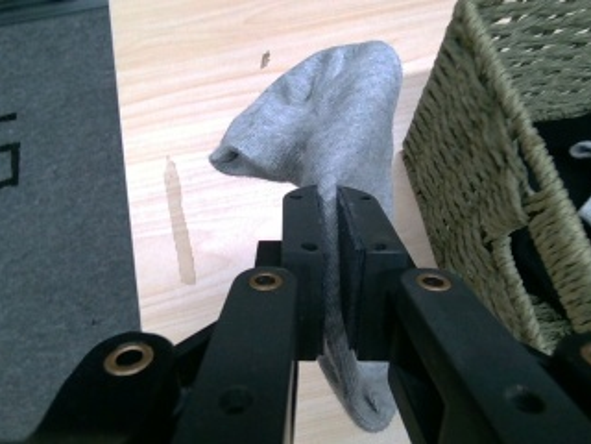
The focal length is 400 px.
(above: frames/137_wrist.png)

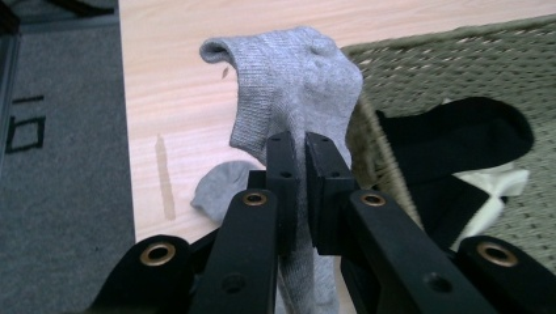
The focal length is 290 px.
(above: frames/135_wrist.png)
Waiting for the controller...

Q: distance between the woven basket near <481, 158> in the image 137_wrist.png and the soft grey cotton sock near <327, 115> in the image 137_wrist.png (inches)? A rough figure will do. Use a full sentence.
The actual distance between the woven basket near <481, 158> in the image 137_wrist.png and the soft grey cotton sock near <327, 115> in the image 137_wrist.png is close to 3 inches.

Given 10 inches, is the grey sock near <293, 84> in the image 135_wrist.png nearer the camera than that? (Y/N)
Y

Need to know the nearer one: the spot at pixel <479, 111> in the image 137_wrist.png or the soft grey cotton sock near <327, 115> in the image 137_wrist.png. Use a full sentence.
Measured from the camera, the closer of the spot at pixel <479, 111> in the image 137_wrist.png and the soft grey cotton sock near <327, 115> in the image 137_wrist.png is the soft grey cotton sock near <327, 115> in the image 137_wrist.png.

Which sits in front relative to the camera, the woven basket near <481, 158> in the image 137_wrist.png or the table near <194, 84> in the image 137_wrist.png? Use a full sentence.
Measured from the camera, the closer of the woven basket near <481, 158> in the image 137_wrist.png and the table near <194, 84> in the image 137_wrist.png is the woven basket.

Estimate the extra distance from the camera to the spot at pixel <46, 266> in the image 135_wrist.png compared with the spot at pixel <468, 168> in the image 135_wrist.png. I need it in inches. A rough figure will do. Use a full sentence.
Measured from the camera, the spot at pixel <46, 266> in the image 135_wrist.png sits behind the spot at pixel <468, 168> in the image 135_wrist.png by 21 inches.

